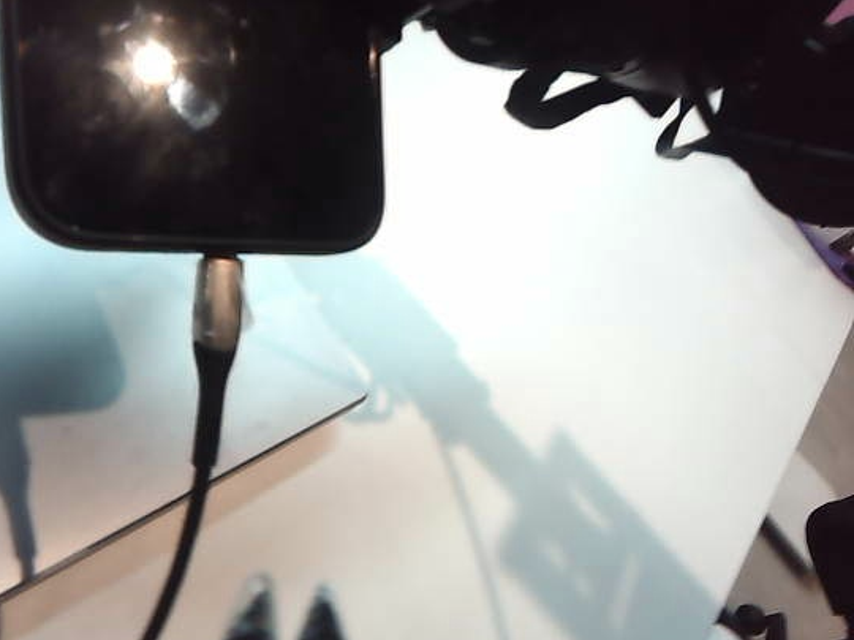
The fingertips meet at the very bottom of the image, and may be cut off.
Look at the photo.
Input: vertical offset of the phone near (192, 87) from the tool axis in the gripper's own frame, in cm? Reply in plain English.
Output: The TCP, moving up or down in the gripper's own frame to center on the phone near (192, 87), needs to go 5.2cm up.
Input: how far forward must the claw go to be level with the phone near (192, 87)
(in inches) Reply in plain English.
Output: The axial distance from the jaws to the phone near (192, 87) is 3.2in.
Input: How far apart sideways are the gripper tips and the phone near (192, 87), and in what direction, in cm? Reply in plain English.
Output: Compared with the fingertips, the phone near (192, 87) sits off to the side by 2.5cm left.
